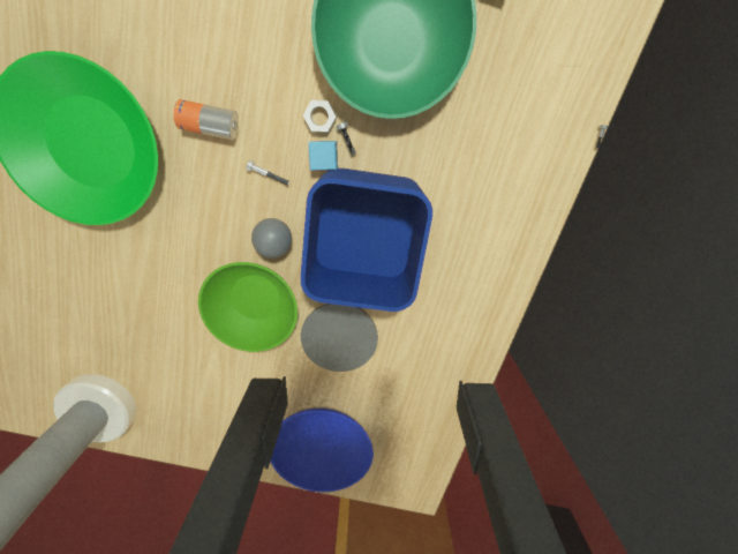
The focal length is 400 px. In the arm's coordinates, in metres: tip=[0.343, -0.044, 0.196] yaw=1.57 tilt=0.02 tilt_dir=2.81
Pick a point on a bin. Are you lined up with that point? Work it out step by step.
Bin: at (364, 239)
Where the gripper would land: (373, 226)
Error right in the picture ≈ -0.008 m
Error up in the picture ≈ -0.014 m
Picture right, in the arm's axes = (cos(yaw), sin(yaw)) = (cos(1.57), sin(1.57)) = (0.001, 1.000)
Picture up, in the arm's axes = (-sin(yaw), cos(yaw)) = (-1.000, 0.001)
Move = error right × picture right + error up × picture up = -0.008 × (0.001, 1.000) + (-0.014) × (-1.000, 0.001) = (0.014, -0.008) m
Target = tip + move = (0.343, -0.044) + (0.014, -0.008) = (0.357, -0.052) m
Length of the move = √(0.014² + (-0.008)²) = 0.016 m
Lined up (within 0.02 m)? 0.016 < 0.02, so yes
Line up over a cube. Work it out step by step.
Cube: at (323, 155)
Where the gripper would land: (373, 226)
Error right in the picture ≈ -0.046 m
Error up in the picture ≈ 0.071 m
Picture right, in the arm's axes = (cos(yaw), sin(yaw)) = (cos(1.57), sin(1.57)) = (0.001, 1.000)
Picture up, in the arm's axes = (-sin(yaw), cos(yaw)) = (-1.000, 0.001)
Move = error right × picture right + error up × picture up = -0.046 × (0.001, 1.000) + 0.071 × (-1.000, 0.001) = (-0.071, -0.046) m
Target = tip + move = (0.343, -0.044) + (-0.071, -0.046) = (0.272, -0.090) m
Length of the move = √((-0.071)² + (-0.046)²) = 0.085 m
Lined up before moving (within 0.02 m)? 0.085 ≥ 0.02, so no
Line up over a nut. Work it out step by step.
Nut: at (310, 111)
Where the gripper would land: (373, 226)
Error right in the picture ≈ -0.058 m
Error up in the picture ≈ 0.108 m
Picture right, in the arm's axes = (cos(yaw), sin(yaw)) = (cos(1.57), sin(1.57)) = (0.001, 1.000)
Picture up, in the arm's axes = (-sin(yaw), cos(yaw)) = (-1.000, 0.001)
Move = error right × picture right + error up × picture up = -0.058 × (0.001, 1.000) + 0.108 × (-1.000, 0.001) = (-0.108, -0.058) m
Target = tip + move = (0.343, -0.044) + (-0.108, -0.058) = (0.235, -0.102) m
Length of the move = √((-0.108)² + (-0.058)²) = 0.123 m
Lined up before moving (within 0.02 m)? 0.123 ≥ 0.02, so no
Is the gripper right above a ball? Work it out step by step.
Ball: at (271, 238)
Where the gripper would land: (373, 226)
Error right in the picture ≈ -0.096 m
Error up in the picture ≈ -0.004 m
Picture right, in the arm's axes = (cos(yaw), sin(yaw)) = (cos(1.57), sin(1.57)) = (0.001, 1.000)
Picture up, in the arm's axes = (-sin(yaw), cos(yaw)) = (-1.000, 0.001)
Move = error right × picture right + error up × picture up = -0.096 × (0.001, 1.000) + (-0.004) × (-1.000, 0.001) = (0.004, -0.096) m
Target = tip + move = (0.343, -0.044) + (0.004, -0.096) = (0.347, -0.140) m
Length of the move = √(0.004² + (-0.096)²) = 0.096 m
Lined up (within 0.02 m)? 0.096 ≥ 0.02, so no
